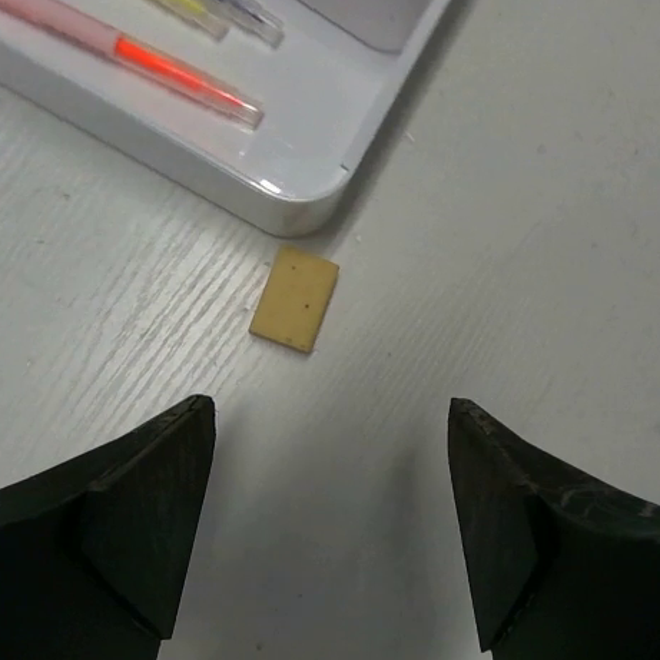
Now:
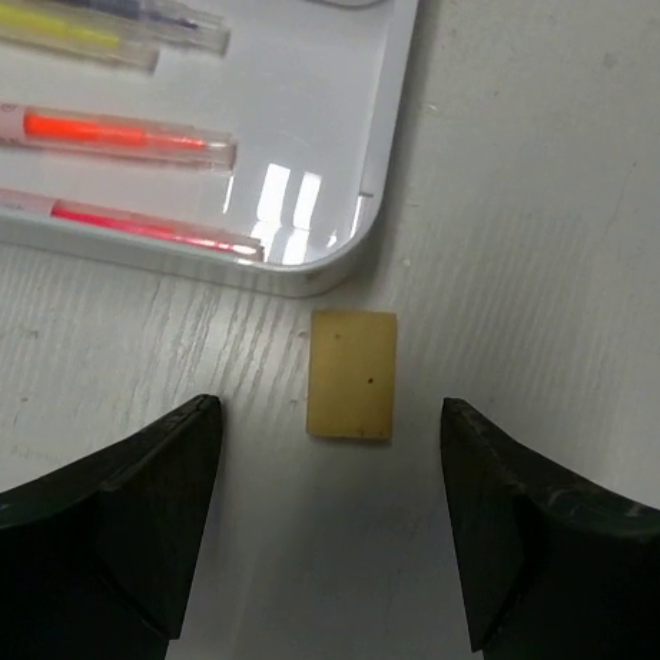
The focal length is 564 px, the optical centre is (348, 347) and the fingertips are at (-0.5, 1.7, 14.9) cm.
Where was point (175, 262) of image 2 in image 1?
[193, 174]
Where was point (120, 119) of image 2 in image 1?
[187, 65]
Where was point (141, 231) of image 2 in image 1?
[180, 138]
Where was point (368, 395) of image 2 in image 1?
[302, 316]
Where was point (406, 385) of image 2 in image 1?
[333, 320]
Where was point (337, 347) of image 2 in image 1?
[290, 275]
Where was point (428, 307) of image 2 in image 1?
[365, 272]
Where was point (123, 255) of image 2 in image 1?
[157, 158]
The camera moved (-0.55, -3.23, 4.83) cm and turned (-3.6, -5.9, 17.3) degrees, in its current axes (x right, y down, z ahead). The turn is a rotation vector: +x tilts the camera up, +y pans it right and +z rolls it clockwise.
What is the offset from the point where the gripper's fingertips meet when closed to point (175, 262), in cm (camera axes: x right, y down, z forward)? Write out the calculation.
In image 1: (193, 174)
Lens distortion: small
With the camera's turn undone = (193, 174) rotated by (3.6, 5.9, -17.3) degrees = (202, 186)
Parallax in y = 186 - 262 = -76 px
Pixels from centre = 186 - 347 = -161 px
Depth = (focal length · move down - pixels from centre · move ahead) / parallax = (564 · (-3.23) - (-161) · 4.83) / (-76) = (-1821.72 - (-777.63)) / (-76) = -1044.09 / (-76) = 13.7 cm
Right of the camera = (x - centre x) · depth / focal length = (175 - 348) · 13.7 / 564 = -4.2 cm
Down from the camera = (y - centre y) · depth / focal length = (262 - 347) · 13.7 / 564 = -2.1 cm
Offset = (right, down, depth) - fingertips = (-4.2, -2.1, 13.7) - (-0.5, 1.7, 14.9) = (-3.7, -3.8, -1.2) cm
Would the fingertips close on that exact spot? no
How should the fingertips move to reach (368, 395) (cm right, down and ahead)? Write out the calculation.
In image 1: (302, 316)
Lens distortion: small
With the camera's turn undone = (302, 316) rotated by (3.6, 5.9, -17.3) degrees = (347, 287)
Parallax in y = 287 - 395 = -108 px
Pixels from centre = 287 - 347 = -60 px
Depth = (focal length · move down - pixels from centre · move ahead) / parallax = (564 · (-3.23) - (-60) · 4.83) / (-108) = (-1821.72 - (-289.8)) / (-108) = -1531.92 / (-108) = 14.2 cm
Right of the camera = (x - centre x) · depth / focal length = (368 - 348) · 14.2 / 564 = 0.5 cm
Down from the camera = (y - centre y) · depth / focal length = (395 - 347) · 14.2 / 564 = 1.2 cm
Offset = (right, down, depth) - fingertips = (0.5, 1.2, 14.2) - (-0.5, 1.7, 14.9) = (1.0, -0.5, -0.7) cm
Would the fingertips close on that exact spot? yes
